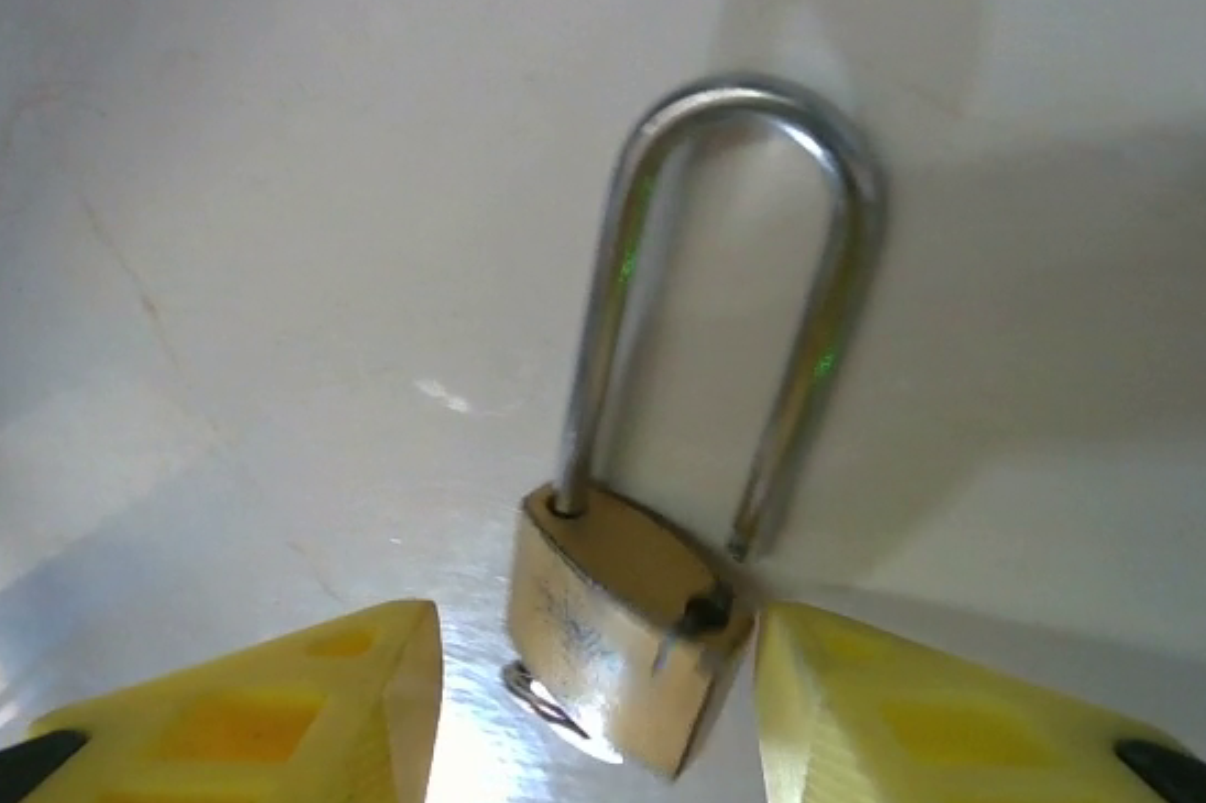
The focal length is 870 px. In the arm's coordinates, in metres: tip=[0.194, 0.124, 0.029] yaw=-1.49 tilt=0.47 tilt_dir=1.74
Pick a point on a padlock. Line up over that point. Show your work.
Padlock: pixel (626, 617)
Where the gripper would land: (599, 644)
Gap right in the image ~ 0.004 m
Gap up in the image ~ 0.007 m
Image right, in the arm's axes = (cos(yaw), sin(yaw)) = (cos(-1.49), sin(-1.49)) = (0.081, -0.997)
Image up, in the arm's axes = (-sin(yaw), cos(yaw)) = (0.997, 0.081)
Move = gap right * image right + gap up * image up = 0.004 * (0.081, -0.997) + 0.007 * (0.997, 0.081) = (0.007, -0.003) m
Target = tip + move = (0.194, 0.124) + (0.007, -0.003) = (0.201, 0.121) m
Distance to move = sqrt(0.007**2 + (-0.003)**2) = 0.008 m
Lined up before the move (within 0.02 m)? 0.008 < 0.02, so yes
